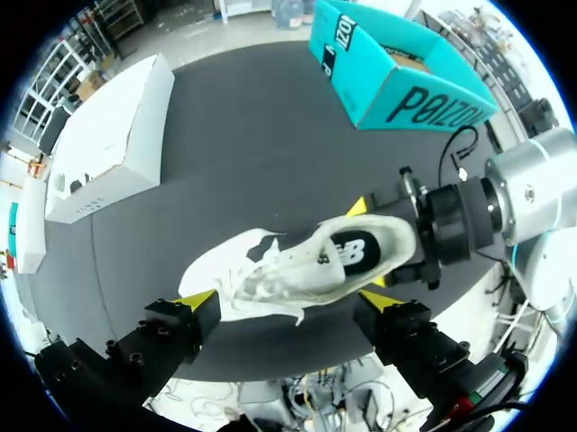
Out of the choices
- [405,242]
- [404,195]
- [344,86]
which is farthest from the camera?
[344,86]

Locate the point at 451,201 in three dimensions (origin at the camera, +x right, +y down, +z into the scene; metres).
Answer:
(0.136, -0.017, 0.118)

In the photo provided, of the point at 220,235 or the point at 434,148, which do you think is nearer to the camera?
the point at 220,235

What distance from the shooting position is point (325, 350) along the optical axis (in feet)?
0.82

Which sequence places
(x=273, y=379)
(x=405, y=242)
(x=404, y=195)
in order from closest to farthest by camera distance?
(x=405, y=242)
(x=404, y=195)
(x=273, y=379)

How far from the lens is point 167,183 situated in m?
0.27

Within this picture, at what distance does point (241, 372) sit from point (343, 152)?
0.41m

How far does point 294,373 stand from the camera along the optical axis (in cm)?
24.2

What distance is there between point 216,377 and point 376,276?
316 mm

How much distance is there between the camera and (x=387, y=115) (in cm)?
25.0

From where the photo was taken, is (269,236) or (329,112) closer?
(269,236)

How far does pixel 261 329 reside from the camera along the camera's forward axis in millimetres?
249

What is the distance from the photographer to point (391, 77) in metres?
0.16

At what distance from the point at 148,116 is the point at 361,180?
374 millimetres

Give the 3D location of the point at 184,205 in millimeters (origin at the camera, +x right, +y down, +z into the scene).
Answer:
(-165, -25, 265)

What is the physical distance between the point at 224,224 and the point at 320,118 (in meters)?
0.24

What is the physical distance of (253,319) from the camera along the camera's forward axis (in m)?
0.25

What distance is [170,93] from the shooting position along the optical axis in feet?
0.94

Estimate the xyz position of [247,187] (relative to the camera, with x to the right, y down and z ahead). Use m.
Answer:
(-0.063, -0.050, 0.272)

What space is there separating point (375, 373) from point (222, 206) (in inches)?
40.63

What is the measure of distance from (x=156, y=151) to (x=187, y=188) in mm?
99

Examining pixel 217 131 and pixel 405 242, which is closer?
pixel 405 242

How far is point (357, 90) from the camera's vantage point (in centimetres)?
23.3
